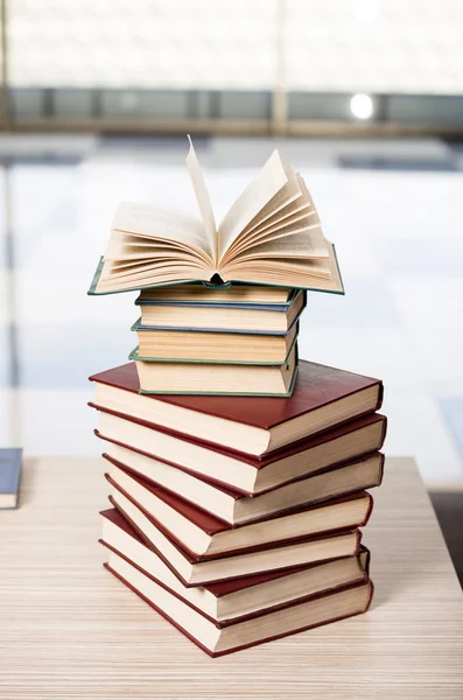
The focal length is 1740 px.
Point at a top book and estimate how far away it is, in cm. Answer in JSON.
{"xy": [226, 247], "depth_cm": 174.2}
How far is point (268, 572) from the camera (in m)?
1.76
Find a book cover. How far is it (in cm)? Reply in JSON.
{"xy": [258, 408], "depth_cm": 174.2}
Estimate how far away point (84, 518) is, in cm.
202.2
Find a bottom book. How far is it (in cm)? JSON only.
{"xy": [250, 627], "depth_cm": 175.1}
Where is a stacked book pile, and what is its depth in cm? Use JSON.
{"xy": [234, 445], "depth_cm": 171.6}
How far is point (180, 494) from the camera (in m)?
1.77
